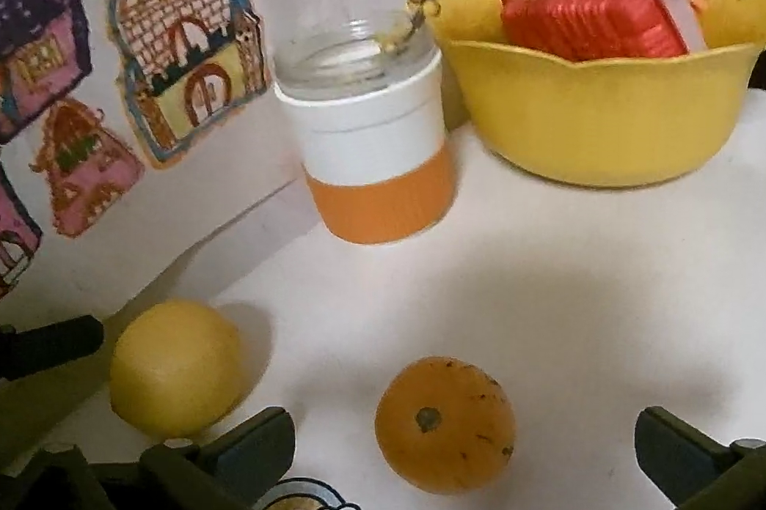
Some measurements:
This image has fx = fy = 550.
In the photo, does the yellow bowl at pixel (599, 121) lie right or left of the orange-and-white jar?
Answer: right
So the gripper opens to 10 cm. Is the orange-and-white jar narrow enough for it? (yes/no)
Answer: yes
